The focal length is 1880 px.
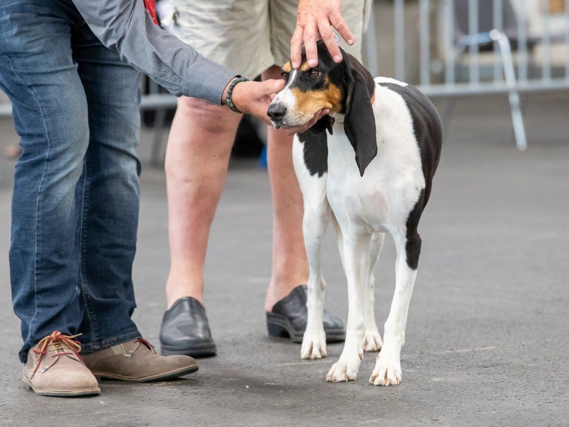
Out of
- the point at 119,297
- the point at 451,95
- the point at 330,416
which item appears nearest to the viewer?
the point at 330,416

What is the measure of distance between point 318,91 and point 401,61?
39.4ft

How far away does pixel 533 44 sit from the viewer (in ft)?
56.4

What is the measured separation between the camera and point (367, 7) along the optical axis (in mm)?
5943

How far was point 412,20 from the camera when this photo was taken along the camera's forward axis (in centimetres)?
2873

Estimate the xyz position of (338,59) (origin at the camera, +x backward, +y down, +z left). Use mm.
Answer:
(-4356, -358, -126)

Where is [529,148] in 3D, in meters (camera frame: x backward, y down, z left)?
(-15.80, -0.55, -2.06)

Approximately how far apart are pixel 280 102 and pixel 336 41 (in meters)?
0.28

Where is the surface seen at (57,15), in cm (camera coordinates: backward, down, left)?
(-457, -48, 55)

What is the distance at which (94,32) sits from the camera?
439 cm

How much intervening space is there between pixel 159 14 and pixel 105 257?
9.17m

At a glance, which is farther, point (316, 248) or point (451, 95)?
point (451, 95)

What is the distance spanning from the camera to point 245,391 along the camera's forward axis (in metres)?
4.75

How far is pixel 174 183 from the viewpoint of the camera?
5986 millimetres

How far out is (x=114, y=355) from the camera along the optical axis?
505cm

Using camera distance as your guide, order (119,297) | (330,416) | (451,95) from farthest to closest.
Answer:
1. (451,95)
2. (119,297)
3. (330,416)

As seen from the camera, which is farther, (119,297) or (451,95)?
(451,95)

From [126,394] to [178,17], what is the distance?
149cm

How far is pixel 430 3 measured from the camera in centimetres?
2762

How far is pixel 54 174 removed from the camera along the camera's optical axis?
4590 millimetres

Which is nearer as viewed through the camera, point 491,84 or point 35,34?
point 35,34

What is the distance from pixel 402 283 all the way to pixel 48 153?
37.7 inches

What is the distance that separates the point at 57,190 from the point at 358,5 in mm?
1557
